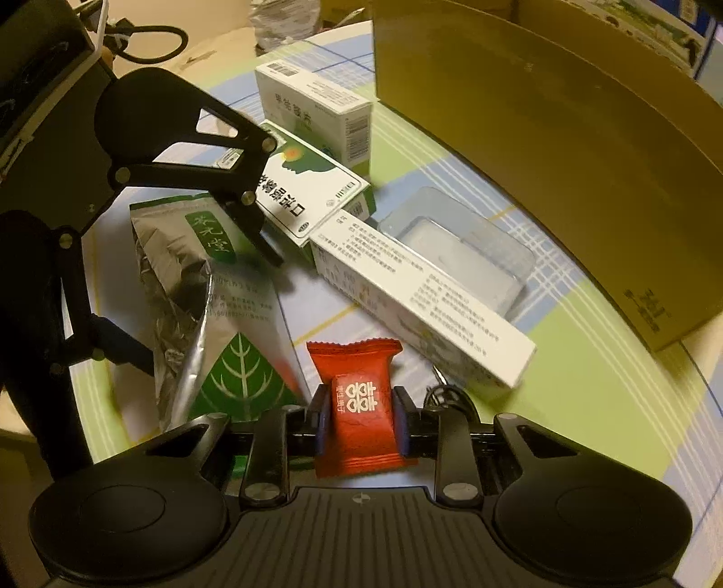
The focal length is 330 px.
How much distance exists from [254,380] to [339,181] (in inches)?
4.87

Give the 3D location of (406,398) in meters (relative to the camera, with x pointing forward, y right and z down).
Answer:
(0.126, 0.017, 0.032)

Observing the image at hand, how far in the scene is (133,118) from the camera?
10.0 centimetres

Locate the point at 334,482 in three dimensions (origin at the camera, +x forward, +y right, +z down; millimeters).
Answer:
(155, -13, 85)

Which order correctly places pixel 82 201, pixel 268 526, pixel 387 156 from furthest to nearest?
pixel 387 156, pixel 82 201, pixel 268 526

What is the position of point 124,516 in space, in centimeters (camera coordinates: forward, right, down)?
(3.9, -4.0, 3.5)

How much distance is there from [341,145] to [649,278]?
0.213 metres

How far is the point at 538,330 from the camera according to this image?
0.621 ft

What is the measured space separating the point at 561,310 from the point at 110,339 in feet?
0.873

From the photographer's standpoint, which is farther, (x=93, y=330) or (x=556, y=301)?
(x=556, y=301)

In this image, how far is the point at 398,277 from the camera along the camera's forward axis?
0.162 m

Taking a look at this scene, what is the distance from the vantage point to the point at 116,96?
0.292 feet

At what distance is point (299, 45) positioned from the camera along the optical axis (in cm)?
37.9

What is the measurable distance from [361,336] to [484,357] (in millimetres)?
73

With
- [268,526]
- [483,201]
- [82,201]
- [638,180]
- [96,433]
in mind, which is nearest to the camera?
[268,526]

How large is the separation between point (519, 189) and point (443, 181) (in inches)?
2.36

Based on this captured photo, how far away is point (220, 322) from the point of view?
5.58 inches

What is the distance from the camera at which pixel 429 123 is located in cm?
25.7

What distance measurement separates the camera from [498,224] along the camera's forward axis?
224 millimetres

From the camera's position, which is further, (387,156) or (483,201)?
(387,156)

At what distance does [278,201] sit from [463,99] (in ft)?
0.504

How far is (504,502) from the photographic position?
0.050m

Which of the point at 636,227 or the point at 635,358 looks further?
the point at 635,358
